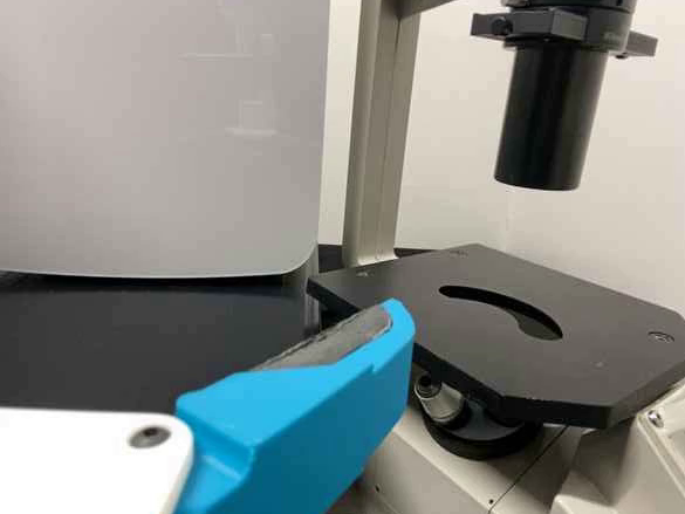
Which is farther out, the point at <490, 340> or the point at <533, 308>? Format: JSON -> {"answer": "point at <533, 308>"}
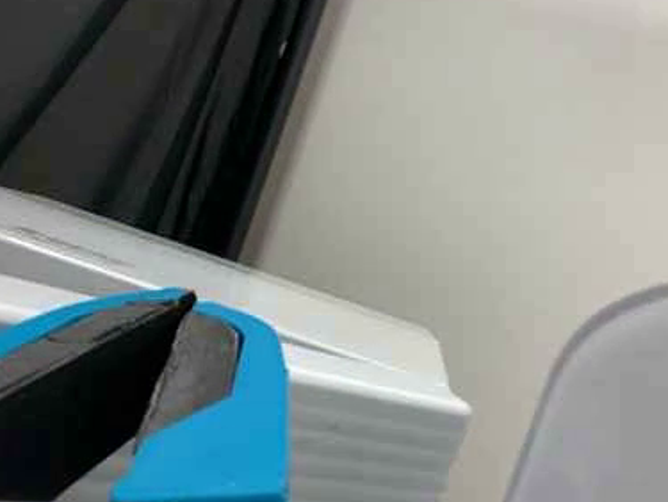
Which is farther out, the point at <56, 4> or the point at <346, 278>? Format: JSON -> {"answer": "point at <346, 278>"}
